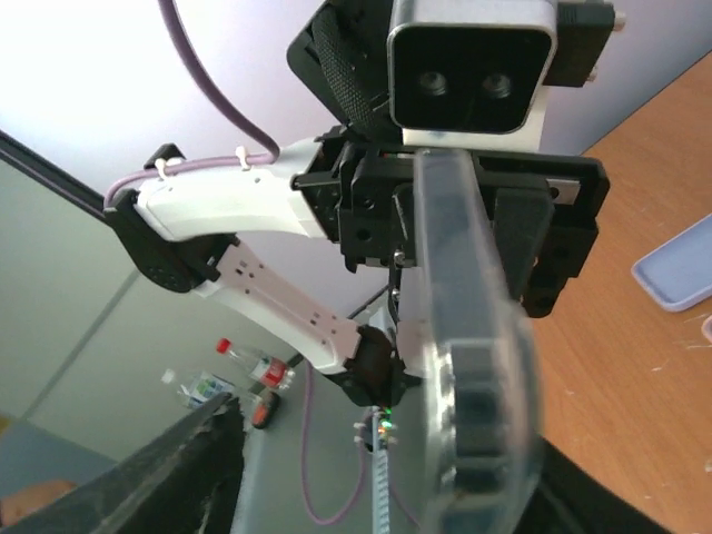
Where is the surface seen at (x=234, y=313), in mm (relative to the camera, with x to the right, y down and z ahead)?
(-304, 121, 1089)

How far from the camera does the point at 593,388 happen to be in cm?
43.0

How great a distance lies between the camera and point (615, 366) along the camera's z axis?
1.397ft

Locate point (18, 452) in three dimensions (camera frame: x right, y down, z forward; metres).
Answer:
(-1.021, 0.567, 1.304)

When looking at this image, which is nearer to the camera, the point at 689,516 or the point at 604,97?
the point at 689,516

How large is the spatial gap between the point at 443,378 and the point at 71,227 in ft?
3.706

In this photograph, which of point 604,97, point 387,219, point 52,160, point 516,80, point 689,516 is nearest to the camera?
point 516,80

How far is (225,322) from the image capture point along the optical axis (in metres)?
1.107

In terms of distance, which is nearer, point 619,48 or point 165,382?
point 619,48

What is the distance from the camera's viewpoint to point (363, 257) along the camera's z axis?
0.671 feet

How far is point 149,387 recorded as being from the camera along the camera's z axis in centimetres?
125.5

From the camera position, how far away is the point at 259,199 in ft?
1.049

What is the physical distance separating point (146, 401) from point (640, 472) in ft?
4.221

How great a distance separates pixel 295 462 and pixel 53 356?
0.844 m

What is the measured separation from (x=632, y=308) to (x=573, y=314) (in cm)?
6.5

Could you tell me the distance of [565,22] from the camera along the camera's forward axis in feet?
0.353

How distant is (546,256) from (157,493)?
16.6cm

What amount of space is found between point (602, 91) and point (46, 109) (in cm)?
89.0

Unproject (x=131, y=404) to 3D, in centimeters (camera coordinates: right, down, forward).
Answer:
(-67.2, 41.9, 129.7)

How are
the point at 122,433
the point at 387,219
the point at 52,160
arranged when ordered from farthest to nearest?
the point at 122,433, the point at 52,160, the point at 387,219

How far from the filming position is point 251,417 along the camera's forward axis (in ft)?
3.209

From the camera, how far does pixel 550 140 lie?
72.3 centimetres

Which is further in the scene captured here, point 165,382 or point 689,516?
point 165,382
